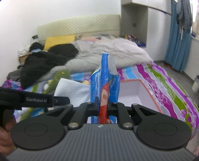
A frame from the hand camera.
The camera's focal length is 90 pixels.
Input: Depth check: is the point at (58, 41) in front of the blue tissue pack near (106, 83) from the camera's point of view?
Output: no
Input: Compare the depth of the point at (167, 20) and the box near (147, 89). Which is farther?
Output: the point at (167, 20)
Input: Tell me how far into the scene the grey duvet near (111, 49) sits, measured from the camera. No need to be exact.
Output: 100 cm
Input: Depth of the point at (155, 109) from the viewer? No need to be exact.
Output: 31 cm
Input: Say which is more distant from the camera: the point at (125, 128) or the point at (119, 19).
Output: the point at (119, 19)
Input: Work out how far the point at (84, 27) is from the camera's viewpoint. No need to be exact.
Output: 167 cm
